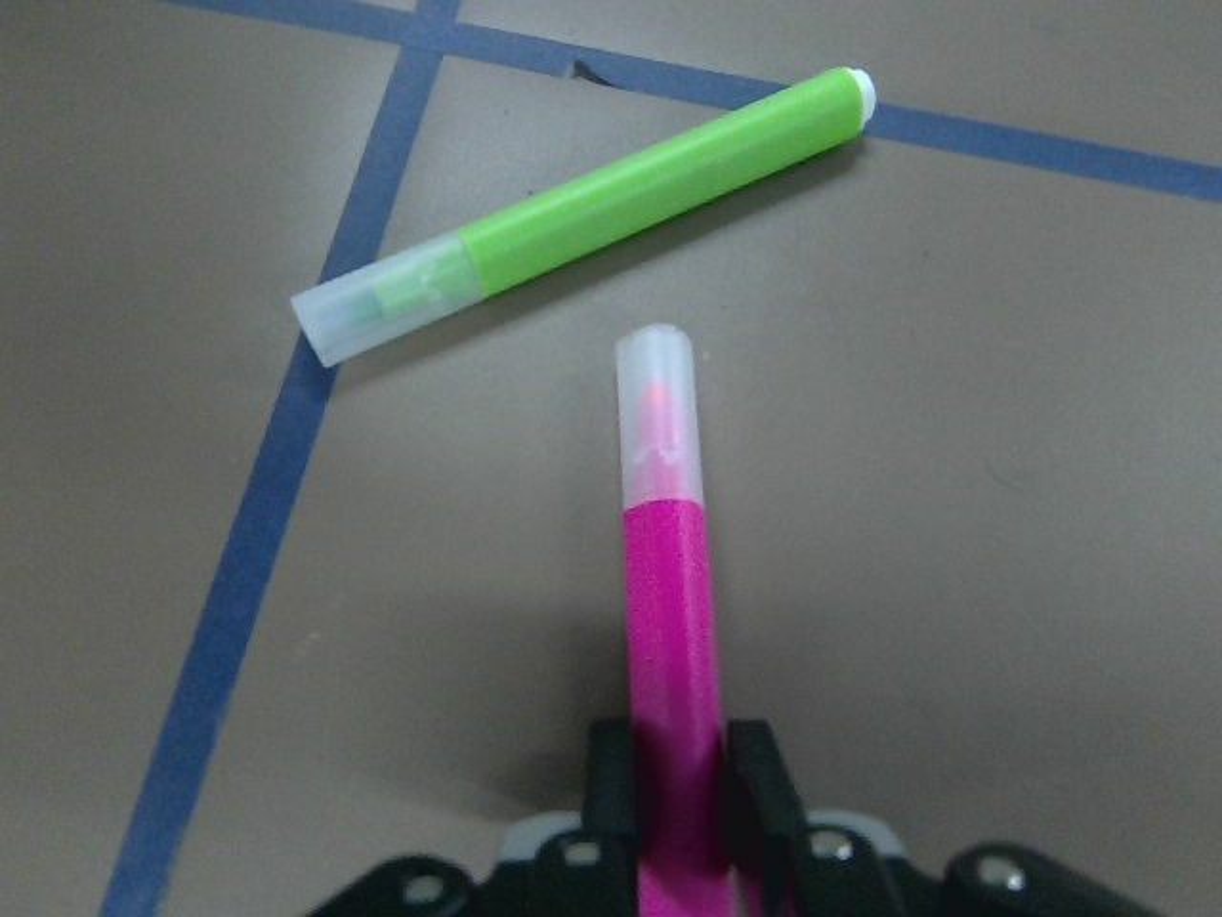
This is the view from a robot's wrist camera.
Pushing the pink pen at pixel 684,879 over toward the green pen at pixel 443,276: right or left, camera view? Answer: left
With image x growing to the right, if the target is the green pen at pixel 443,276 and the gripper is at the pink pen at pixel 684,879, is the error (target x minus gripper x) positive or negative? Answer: negative
